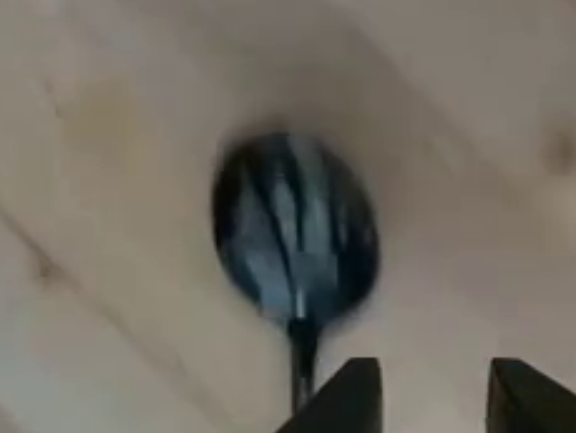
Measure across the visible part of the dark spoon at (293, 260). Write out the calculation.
Real size ≈ 3.2 cm
Endpoints: (239, 288), (376, 219)
Apparent size = √((376 − 239)² + (288 − 219)²) = 153 px
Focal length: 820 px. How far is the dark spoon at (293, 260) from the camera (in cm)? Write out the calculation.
Depth = focal length × real size ÷ apparent size = 820 × 3.2 ÷ 153 = 17.2 cm
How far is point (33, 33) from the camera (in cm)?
16.7
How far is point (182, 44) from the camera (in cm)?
16.2
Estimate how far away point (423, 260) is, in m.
0.170
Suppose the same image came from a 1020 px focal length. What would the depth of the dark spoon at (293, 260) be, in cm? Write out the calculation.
Depth = focal length × real size ÷ apparent size = 1020 × 3.2 ÷ 153 = 21.3 cm
